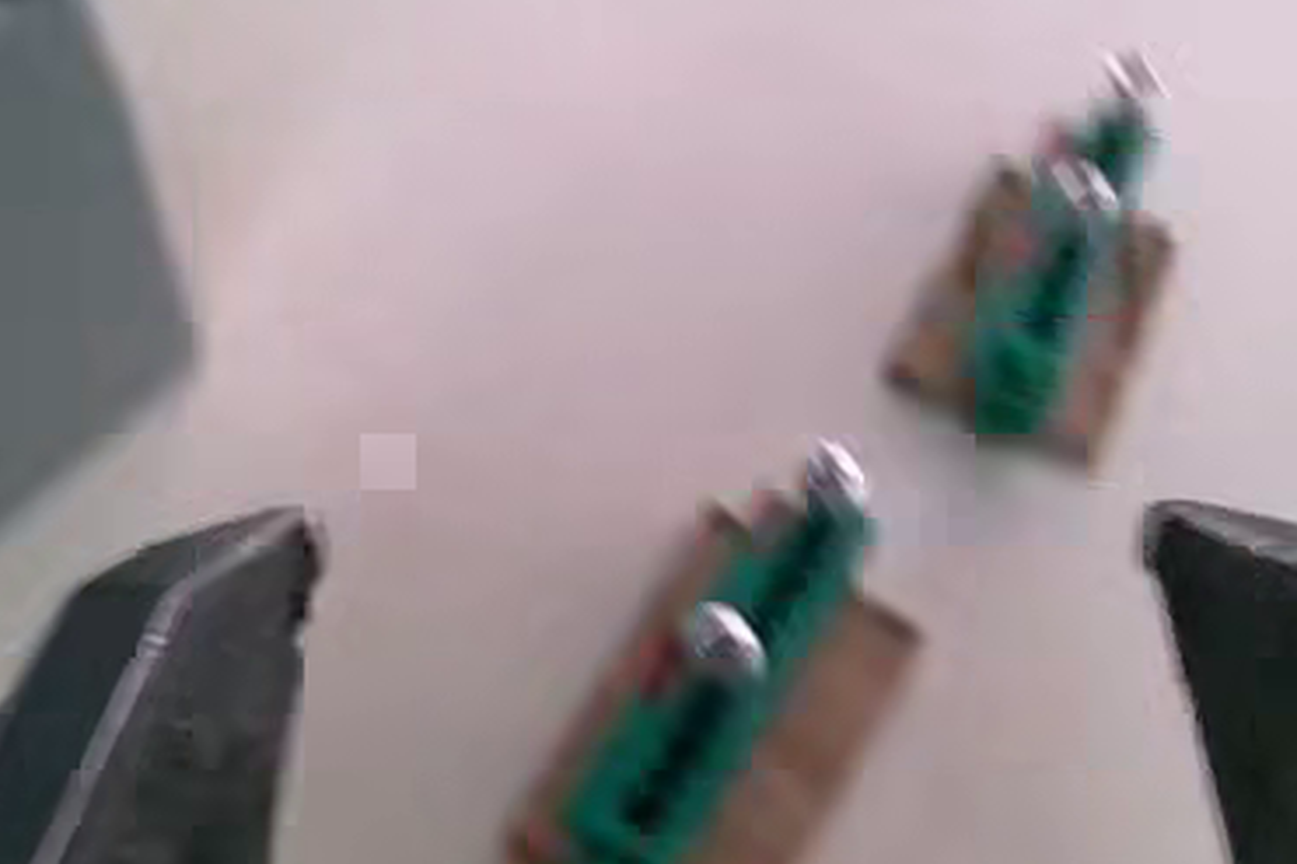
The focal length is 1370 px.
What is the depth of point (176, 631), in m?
0.074
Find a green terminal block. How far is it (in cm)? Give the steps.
Location: (658, 778)
Edge pixels: (677, 662), (772, 719)
Size in pixels = √((772 − 677)² + (719 − 662)²) = 111 px
Actual size ≈ 1.2 cm
Distance from the camera = focal length × actual size / size in pixels = 1370 × 1.2 / 111 = 14.8 cm
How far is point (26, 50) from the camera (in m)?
0.122
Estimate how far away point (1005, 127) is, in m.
0.205
